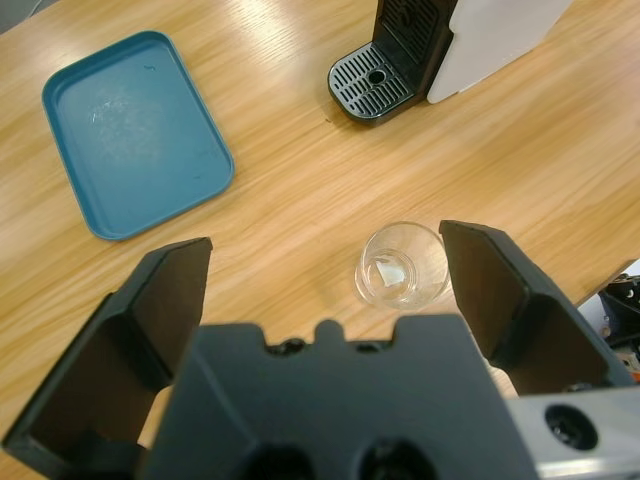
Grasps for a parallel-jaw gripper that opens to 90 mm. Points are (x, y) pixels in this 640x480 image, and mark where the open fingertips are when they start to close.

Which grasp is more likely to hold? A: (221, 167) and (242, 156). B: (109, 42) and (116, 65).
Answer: B

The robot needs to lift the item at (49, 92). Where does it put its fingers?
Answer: [[190, 106], [211, 96]]

